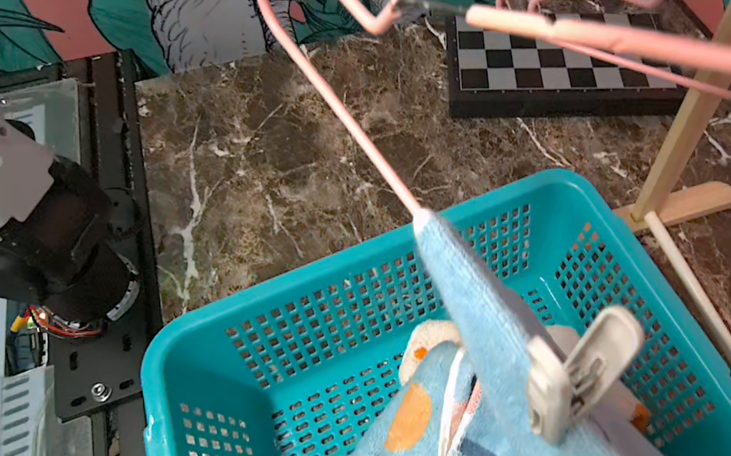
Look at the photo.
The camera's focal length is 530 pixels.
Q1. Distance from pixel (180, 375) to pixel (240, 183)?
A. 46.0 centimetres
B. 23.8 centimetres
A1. B

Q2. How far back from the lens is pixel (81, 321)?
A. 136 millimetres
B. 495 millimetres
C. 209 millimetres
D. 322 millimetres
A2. B

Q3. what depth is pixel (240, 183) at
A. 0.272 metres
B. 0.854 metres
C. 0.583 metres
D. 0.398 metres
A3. C

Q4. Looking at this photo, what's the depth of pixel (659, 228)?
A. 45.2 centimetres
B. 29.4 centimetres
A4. A

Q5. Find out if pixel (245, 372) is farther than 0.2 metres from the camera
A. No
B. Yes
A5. B

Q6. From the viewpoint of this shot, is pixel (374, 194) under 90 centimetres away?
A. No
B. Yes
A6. B

